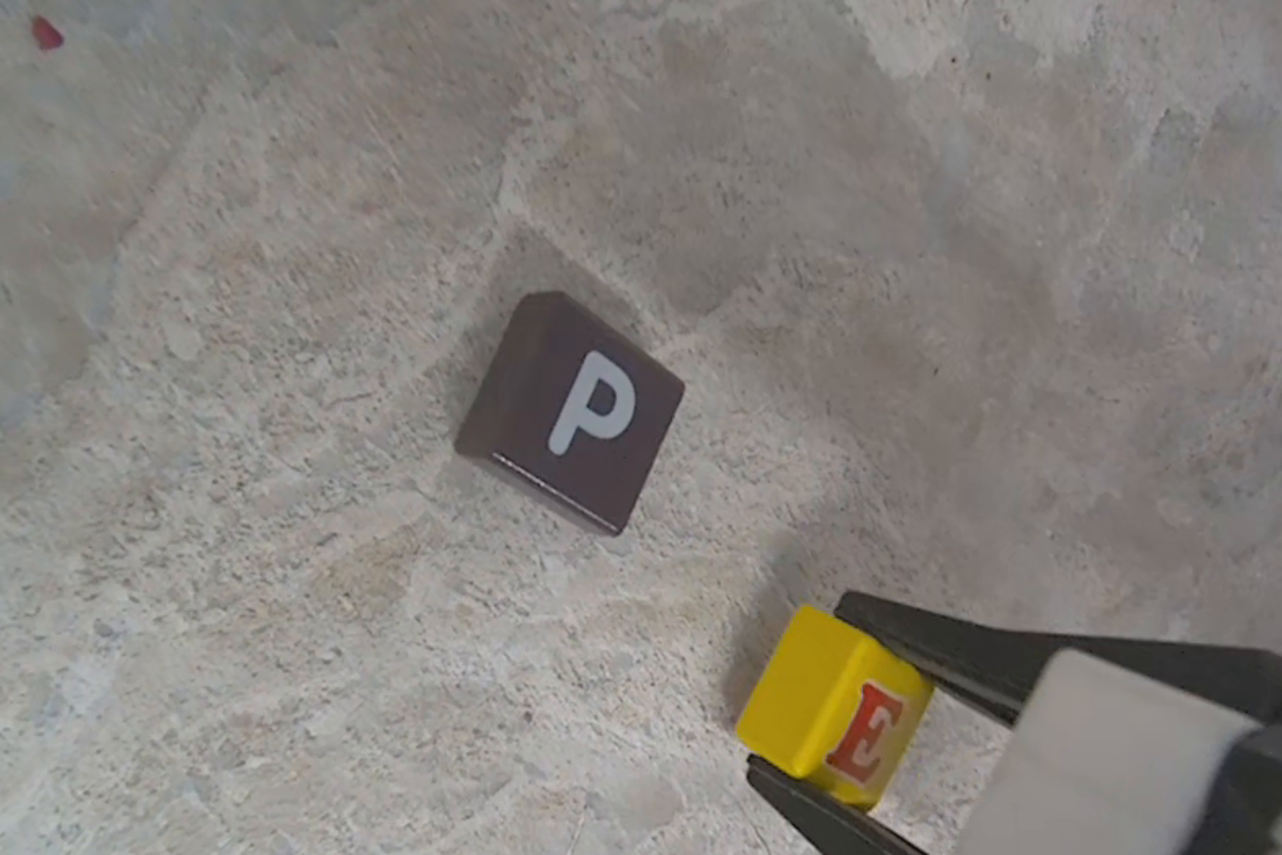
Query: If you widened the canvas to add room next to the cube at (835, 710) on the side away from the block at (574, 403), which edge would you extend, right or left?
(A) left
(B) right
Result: (B) right
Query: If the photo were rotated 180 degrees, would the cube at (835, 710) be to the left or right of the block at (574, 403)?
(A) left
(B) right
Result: (A) left
